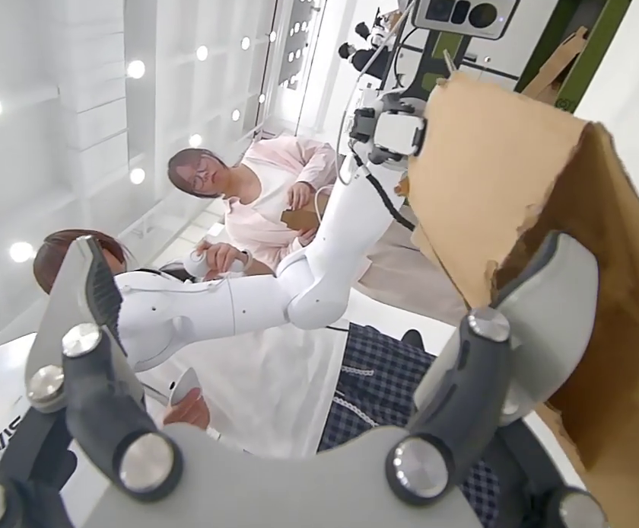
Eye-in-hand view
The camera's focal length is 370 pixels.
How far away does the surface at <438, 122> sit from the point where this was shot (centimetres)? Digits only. 17.8
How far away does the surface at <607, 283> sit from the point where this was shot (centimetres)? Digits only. 10.9
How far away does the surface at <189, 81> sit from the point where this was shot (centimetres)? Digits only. 507.2
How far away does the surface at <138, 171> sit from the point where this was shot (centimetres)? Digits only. 491.9
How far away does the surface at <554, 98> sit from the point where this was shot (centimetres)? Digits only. 86.0
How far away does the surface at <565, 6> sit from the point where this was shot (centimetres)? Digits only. 91.8
